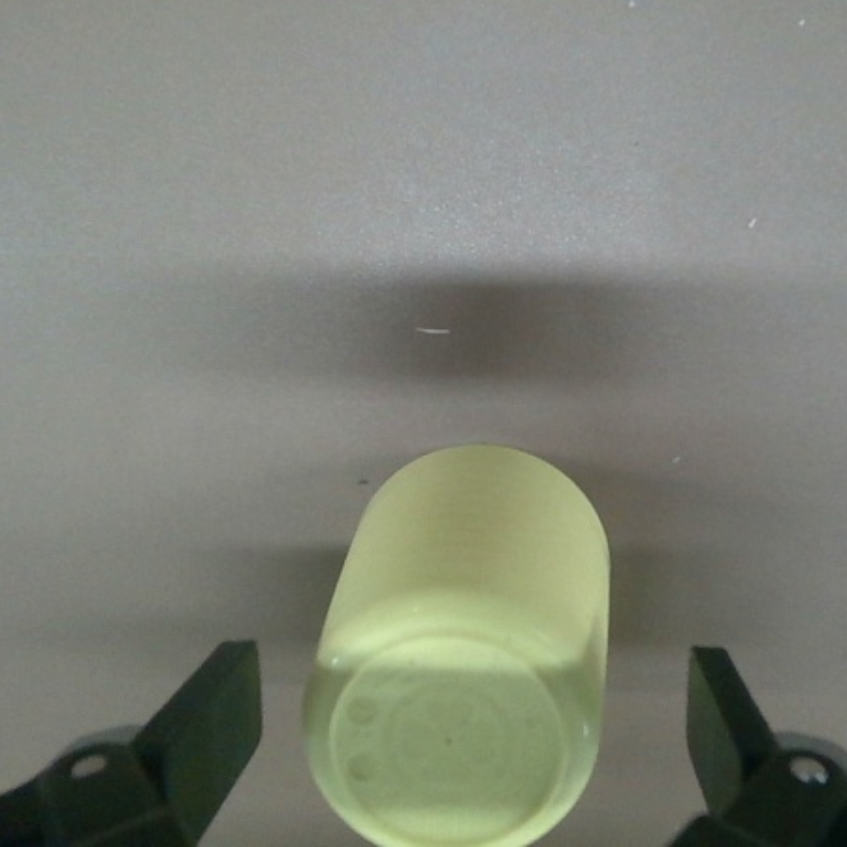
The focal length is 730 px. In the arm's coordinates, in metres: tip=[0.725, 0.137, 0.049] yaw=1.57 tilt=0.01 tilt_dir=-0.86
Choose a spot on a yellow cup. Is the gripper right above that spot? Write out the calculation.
Yellow cup: at (463, 680)
Spot straight below the gripper: (481, 663)
Gap right in the image: about -0.001 m
Gap up in the image: about 0.014 m (measured parallel to the ground, though from here the point appears below the landing spot)
Image right, in the arm's axes = (cos(yaw), sin(yaw)) = (cos(1.57), sin(1.57)) = (0.001, 1.000)
Image up, in the arm's axes = (-sin(yaw), cos(yaw)) = (-1.000, 0.001)
Move = gap right * image right + gap up * image up = -0.001 * (0.001, 1.000) + 0.014 * (-1.000, 0.001) = (-0.014, -0.001) m
Target = tip + move = (0.725, 0.137) + (-0.014, -0.001) = (0.711, 0.136) m
Length of the move = sqrt((-0.014)^2 + (-0.001)^2) = 0.014 m
Lined up (within 0.02 m)? 0.014 < 0.02, so yes
